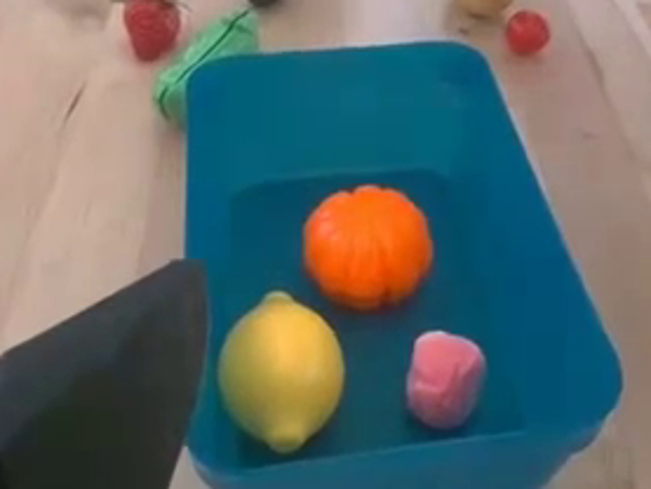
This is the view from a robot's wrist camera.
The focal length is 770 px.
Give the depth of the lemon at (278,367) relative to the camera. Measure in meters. Somewhere near 0.252 m.
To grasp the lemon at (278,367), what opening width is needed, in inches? About 1.8 in, judging by the image.
